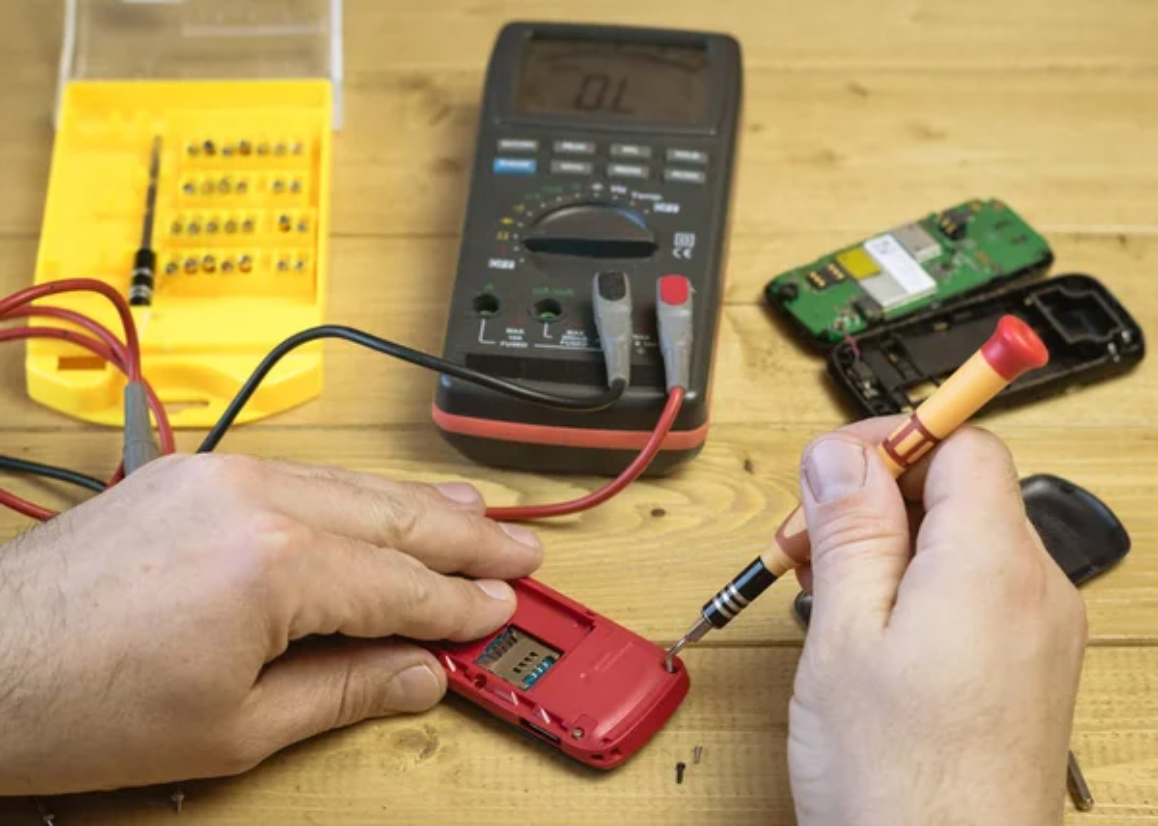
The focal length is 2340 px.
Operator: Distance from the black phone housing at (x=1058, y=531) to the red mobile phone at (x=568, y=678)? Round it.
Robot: 16 centimetres
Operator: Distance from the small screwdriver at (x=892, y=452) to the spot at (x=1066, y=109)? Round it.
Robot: 27 centimetres
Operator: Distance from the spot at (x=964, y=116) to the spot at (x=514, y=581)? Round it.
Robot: 28 centimetres
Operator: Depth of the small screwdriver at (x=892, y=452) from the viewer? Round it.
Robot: 65 centimetres
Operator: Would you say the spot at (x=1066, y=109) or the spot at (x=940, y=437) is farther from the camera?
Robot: The spot at (x=1066, y=109)
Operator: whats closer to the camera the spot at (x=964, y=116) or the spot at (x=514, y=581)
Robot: The spot at (x=514, y=581)
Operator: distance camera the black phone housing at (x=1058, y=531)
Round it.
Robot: 73 centimetres
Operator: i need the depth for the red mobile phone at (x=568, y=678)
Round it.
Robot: 68 centimetres
